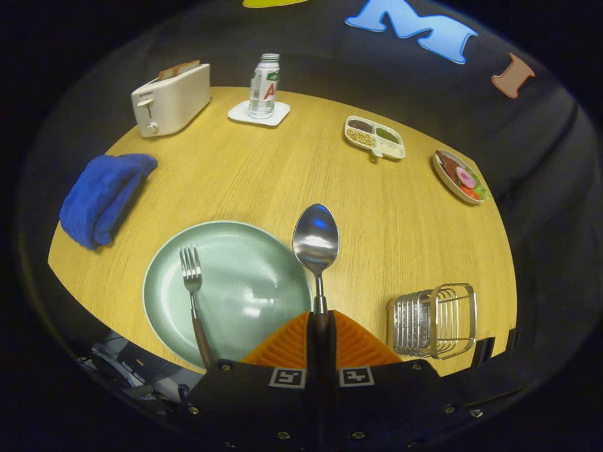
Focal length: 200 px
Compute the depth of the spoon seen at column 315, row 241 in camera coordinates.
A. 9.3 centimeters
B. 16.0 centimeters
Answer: B.
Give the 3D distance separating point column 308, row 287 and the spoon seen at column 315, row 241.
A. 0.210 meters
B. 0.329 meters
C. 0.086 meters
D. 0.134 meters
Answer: C.
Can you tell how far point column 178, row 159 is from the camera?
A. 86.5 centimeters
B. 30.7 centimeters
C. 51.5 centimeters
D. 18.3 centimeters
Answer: B.
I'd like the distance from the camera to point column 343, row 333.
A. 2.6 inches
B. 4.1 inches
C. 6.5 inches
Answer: B.
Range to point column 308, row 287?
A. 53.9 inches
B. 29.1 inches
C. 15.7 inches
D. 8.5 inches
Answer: D.
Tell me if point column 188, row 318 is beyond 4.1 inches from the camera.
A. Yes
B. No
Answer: A.
